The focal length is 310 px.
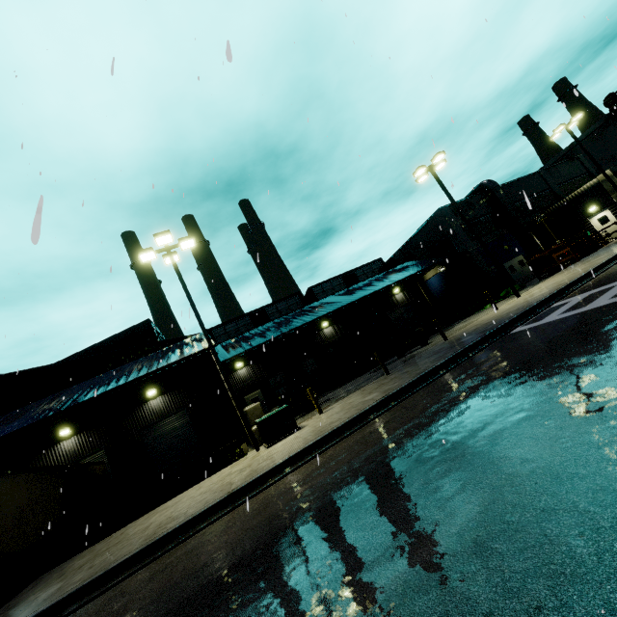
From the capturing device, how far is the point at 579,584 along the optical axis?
1.91m

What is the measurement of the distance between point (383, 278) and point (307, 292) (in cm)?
921

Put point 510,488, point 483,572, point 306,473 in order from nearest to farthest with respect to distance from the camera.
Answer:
point 483,572, point 510,488, point 306,473

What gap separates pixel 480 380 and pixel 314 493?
448cm

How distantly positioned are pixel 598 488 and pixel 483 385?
438 centimetres

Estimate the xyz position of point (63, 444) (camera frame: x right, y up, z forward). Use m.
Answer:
(-14.61, -8.13, 18.38)

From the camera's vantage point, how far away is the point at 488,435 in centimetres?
438

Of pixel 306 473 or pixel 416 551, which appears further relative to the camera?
pixel 306 473

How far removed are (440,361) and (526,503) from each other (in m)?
8.45

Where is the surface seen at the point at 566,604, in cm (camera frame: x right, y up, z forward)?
(154, -177, 184)

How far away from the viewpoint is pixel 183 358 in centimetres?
1570

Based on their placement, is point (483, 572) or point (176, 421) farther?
point (176, 421)

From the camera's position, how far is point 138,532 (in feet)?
29.3

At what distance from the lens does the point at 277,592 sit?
11.1ft

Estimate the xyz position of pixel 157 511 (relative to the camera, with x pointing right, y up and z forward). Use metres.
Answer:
(-5.27, -7.09, 10.77)

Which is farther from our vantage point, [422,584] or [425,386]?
[425,386]

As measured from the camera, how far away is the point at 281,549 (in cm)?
426

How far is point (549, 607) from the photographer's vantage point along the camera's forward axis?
1.87m

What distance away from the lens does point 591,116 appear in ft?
180

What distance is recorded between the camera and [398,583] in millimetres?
2646

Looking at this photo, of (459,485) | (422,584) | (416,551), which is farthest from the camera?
(459,485)

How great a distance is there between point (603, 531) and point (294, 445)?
818 cm

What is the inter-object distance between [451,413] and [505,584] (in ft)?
13.5
